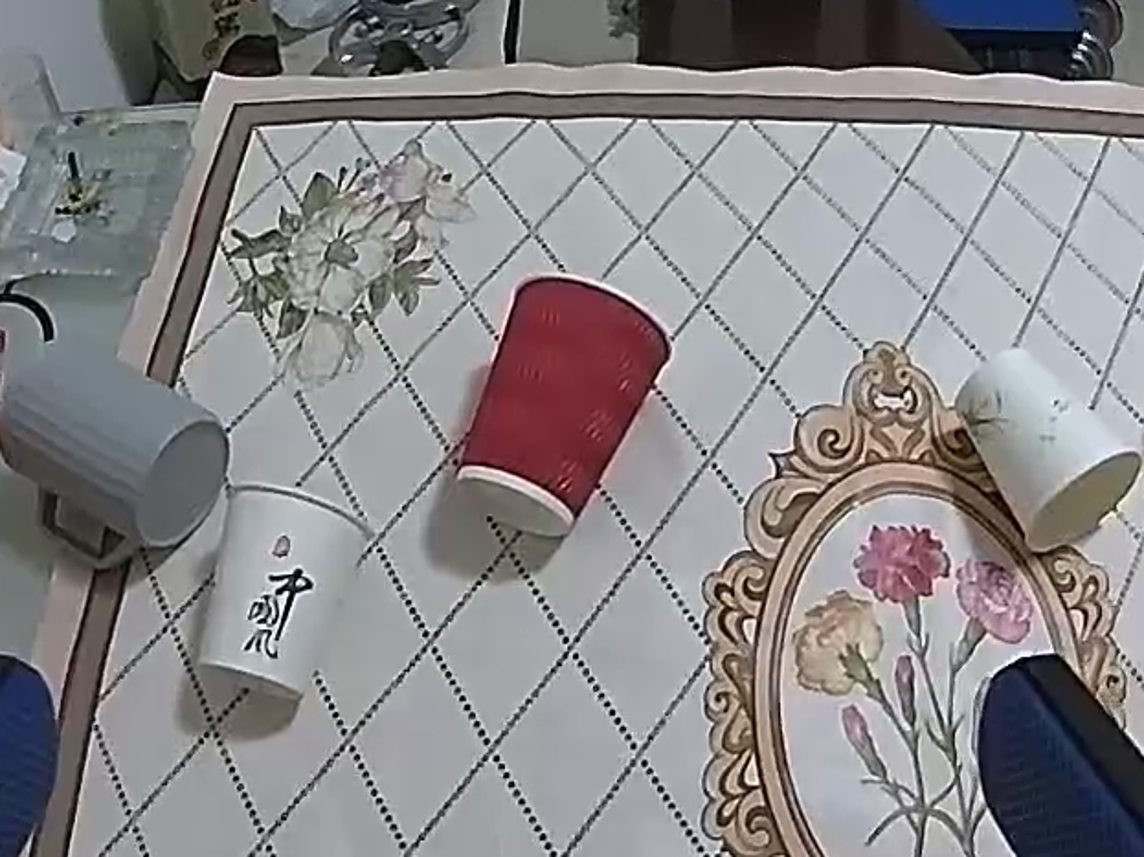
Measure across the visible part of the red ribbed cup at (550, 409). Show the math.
Real span ~ 7.5 cm
Edge pixels: (482, 384), (625, 436)
Apparent span = sqrt((625 - 482)**2 + (436 - 384)**2) = 152 px
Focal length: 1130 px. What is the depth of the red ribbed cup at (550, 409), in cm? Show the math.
Depth = focal length * real span / apparent span = 1130 * 7.5 / 152 = 55.8 cm
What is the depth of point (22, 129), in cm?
75.9
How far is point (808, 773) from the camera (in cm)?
48.2
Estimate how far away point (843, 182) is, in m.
0.70
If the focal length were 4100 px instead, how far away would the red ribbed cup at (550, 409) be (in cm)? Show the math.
Depth = focal length * real span / apparent span = 4100 * 7.5 / 152 = 202.3 cm
